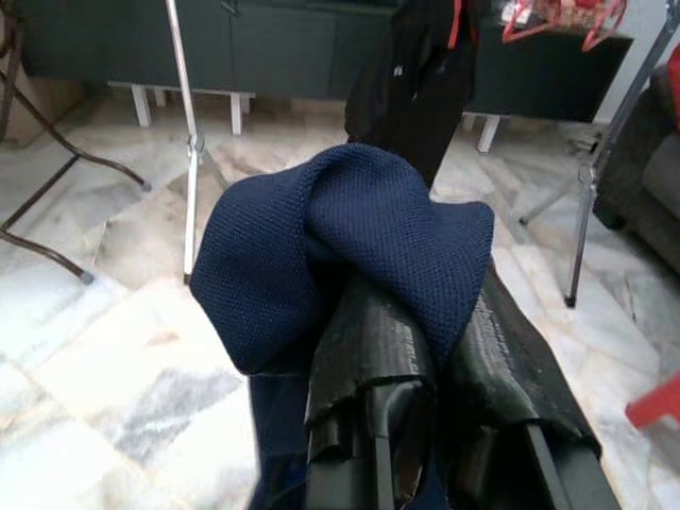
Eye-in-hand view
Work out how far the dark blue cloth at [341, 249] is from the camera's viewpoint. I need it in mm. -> ~74 mm.
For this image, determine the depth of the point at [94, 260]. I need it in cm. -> ~112.7 cm.
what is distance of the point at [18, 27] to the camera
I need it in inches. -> ~43.0 in.
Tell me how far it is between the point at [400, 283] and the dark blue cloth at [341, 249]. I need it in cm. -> ~1.3 cm.
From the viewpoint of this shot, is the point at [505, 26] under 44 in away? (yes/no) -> No.
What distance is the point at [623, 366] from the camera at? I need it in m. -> ~1.050 m.
